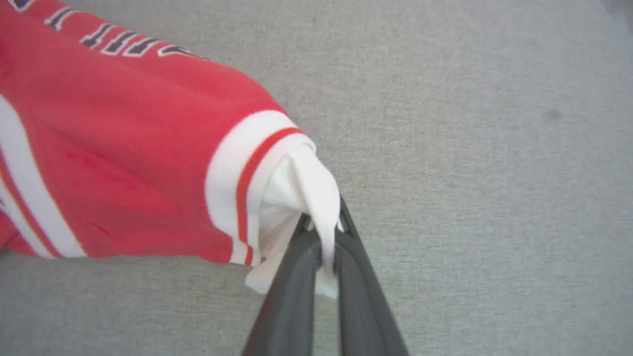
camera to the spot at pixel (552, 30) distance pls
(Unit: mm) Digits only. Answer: 215
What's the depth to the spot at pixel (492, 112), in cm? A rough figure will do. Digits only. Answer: 18
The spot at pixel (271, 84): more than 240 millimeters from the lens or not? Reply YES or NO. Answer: NO.
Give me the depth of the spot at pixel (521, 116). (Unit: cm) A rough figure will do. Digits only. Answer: 18
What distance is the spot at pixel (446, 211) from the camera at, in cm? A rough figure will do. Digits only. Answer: 16
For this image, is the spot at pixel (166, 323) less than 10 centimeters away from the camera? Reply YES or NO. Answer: NO.
